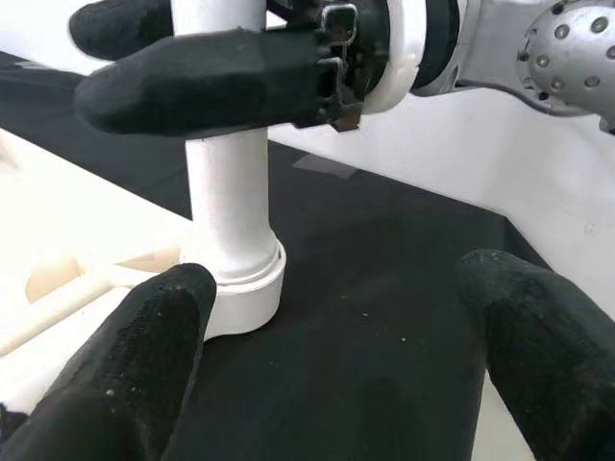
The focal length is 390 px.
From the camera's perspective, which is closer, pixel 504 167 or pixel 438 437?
pixel 438 437

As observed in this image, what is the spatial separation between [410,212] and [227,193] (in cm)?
26.9

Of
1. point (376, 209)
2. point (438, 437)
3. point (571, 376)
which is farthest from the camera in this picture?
point (376, 209)

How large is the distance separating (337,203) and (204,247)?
0.22 m

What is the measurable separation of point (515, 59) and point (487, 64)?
0.036 ft

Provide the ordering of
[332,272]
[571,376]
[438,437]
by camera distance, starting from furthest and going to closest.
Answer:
1. [332,272]
2. [438,437]
3. [571,376]

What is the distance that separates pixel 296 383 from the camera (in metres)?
0.25

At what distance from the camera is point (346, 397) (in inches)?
9.69

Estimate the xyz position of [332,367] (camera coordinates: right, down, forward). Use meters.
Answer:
(0.014, 0.092, 0.263)

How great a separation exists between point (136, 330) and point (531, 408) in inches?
2.80

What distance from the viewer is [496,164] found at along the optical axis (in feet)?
1.26

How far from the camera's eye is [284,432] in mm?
225

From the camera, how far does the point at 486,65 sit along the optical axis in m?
0.17

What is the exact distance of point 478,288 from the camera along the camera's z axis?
0.292 feet

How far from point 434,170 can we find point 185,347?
1.271 ft

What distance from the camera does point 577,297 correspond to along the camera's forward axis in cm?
7.1

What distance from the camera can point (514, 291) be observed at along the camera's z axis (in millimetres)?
77

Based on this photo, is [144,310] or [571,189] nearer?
[144,310]

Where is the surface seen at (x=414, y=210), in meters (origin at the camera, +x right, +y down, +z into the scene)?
(0.115, -0.021, 0.433)

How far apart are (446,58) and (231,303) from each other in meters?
0.18

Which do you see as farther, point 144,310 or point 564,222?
point 564,222

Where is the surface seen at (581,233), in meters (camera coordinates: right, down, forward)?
(0.256, 0.004, 0.368)

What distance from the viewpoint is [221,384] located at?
0.801 ft
